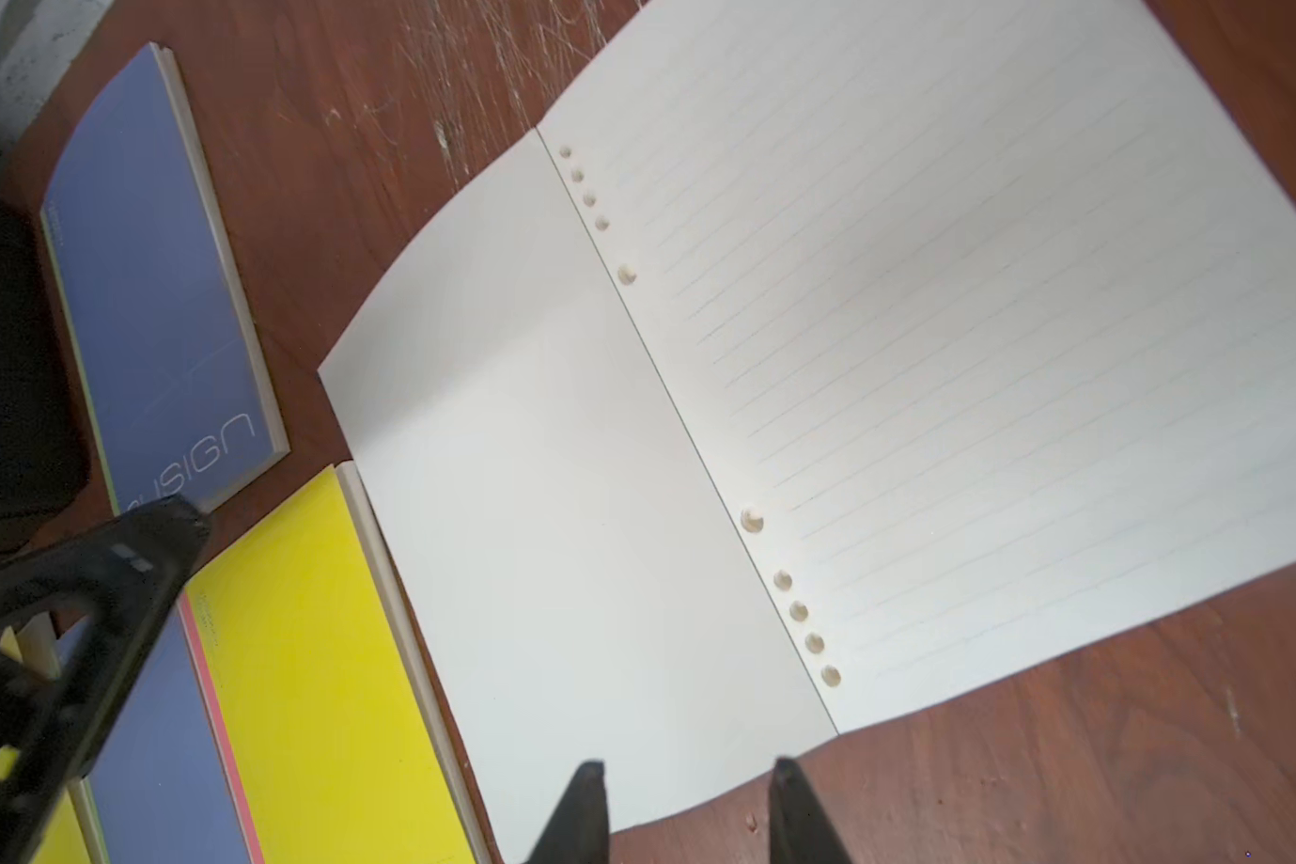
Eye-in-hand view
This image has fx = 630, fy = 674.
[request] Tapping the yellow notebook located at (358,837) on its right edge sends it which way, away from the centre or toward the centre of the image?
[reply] Away from the centre
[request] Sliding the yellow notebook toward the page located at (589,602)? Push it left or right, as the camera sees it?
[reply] Right
